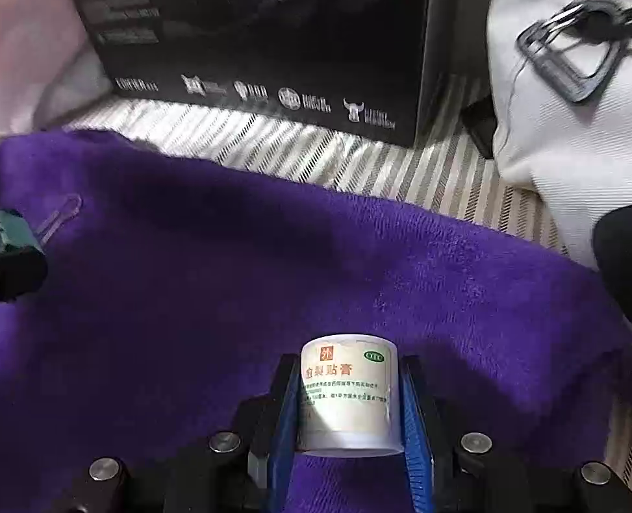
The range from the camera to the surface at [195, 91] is 21.2 centimetres.
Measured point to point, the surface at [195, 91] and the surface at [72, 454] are 19.8 centimetres apart.
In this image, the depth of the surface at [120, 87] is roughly 23.4 centimetres.
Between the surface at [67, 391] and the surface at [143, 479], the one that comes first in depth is the surface at [143, 479].
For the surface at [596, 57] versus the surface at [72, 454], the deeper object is the surface at [72, 454].
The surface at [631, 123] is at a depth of 8.2 centimetres.
